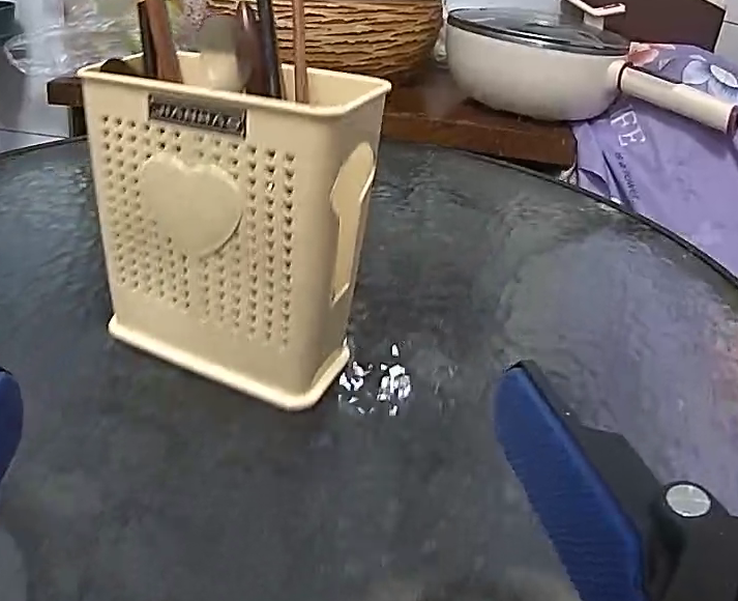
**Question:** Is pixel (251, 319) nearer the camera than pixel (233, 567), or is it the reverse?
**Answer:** Pixel (233, 567)

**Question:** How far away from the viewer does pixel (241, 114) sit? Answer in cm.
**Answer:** Approximately 24.8 cm

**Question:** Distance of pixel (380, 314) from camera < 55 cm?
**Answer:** Yes

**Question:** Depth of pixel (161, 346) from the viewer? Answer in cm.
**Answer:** Approximately 34.1 cm

